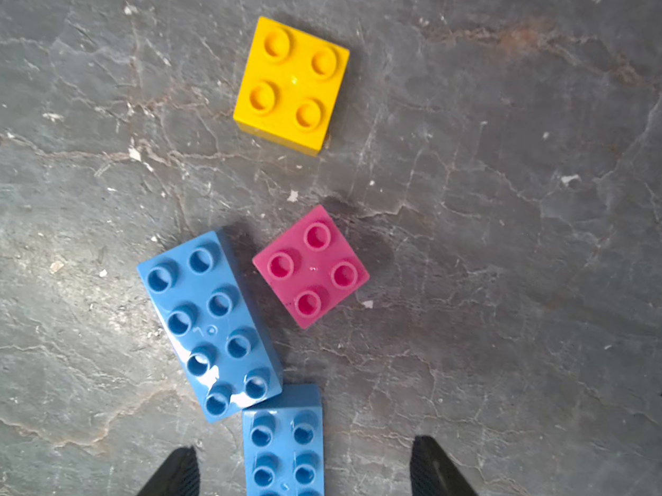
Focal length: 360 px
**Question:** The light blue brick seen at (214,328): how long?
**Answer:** approximately 61 millimeters

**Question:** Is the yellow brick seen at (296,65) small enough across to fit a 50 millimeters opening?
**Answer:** yep

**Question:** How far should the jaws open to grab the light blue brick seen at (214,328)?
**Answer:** approximately 33 millimeters

